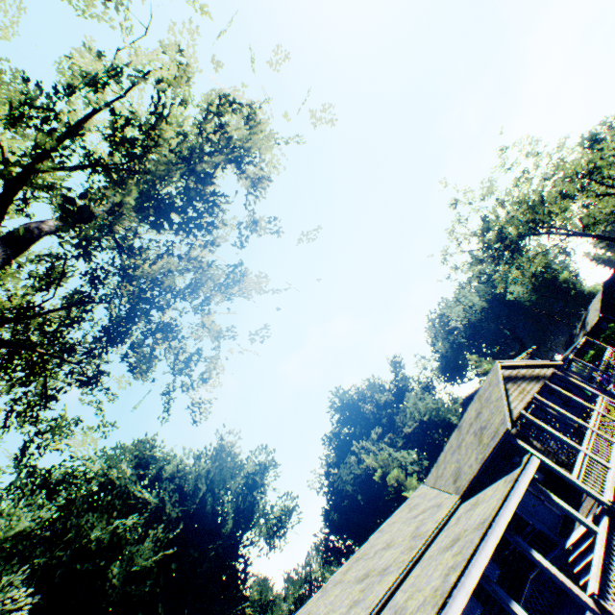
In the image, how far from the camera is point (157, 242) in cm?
1292

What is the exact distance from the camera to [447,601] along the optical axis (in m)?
6.85

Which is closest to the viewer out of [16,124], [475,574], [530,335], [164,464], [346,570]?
[16,124]

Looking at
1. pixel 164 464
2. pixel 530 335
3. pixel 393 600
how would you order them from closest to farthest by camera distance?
pixel 393 600, pixel 164 464, pixel 530 335

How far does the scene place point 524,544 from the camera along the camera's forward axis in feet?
29.9

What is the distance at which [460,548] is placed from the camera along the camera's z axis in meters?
8.77

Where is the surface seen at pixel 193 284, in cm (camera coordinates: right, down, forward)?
(-295, -58, 795)

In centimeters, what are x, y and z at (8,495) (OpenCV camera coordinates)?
(-2678, 1681, 2752)

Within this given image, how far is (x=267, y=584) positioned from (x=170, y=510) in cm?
3950

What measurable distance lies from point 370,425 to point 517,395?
37.0 metres

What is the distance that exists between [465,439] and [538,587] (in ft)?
19.5

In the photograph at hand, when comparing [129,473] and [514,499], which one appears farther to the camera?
[129,473]

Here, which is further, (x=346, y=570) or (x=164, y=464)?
(x=164, y=464)

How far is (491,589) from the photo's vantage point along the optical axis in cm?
788

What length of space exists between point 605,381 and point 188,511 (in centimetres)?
4304

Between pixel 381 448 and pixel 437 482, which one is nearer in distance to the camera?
pixel 437 482

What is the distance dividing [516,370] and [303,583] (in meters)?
68.6

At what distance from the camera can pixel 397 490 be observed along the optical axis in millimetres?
36219

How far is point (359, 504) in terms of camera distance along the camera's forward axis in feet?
148

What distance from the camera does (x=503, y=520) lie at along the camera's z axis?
9008 mm

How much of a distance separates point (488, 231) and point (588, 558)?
31.0 meters

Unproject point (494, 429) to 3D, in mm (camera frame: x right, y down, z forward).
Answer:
(8044, 5232, 13234)

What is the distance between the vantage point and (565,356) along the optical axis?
98.5 ft
